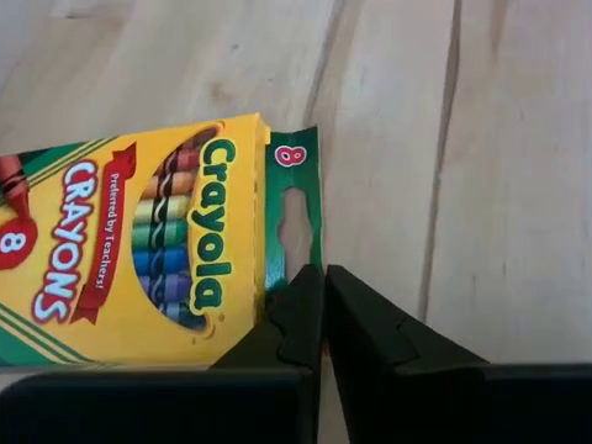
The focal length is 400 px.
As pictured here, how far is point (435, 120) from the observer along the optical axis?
0.133 m

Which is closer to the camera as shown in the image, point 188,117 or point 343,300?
point 343,300

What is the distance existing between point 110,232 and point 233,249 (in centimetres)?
4.0

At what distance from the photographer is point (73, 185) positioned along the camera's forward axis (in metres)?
0.129

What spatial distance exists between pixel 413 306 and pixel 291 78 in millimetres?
92

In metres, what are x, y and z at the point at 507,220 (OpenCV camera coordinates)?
(0.062, -0.001, 0.117)

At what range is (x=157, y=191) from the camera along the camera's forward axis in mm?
121

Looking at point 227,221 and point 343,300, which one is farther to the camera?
point 227,221

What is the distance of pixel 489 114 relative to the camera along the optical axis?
0.426 ft

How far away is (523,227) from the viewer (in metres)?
0.115

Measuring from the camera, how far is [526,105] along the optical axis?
12.9cm

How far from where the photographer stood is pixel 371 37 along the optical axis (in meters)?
0.150

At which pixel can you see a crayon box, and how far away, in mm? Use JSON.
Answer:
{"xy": [135, 234], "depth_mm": 117}

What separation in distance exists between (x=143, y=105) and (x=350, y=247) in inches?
3.97

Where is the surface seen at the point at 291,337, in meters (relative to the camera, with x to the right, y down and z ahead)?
(-0.001, 0.020, 0.068)

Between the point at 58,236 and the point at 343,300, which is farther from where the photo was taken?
the point at 58,236

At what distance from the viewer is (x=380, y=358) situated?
0.065 meters
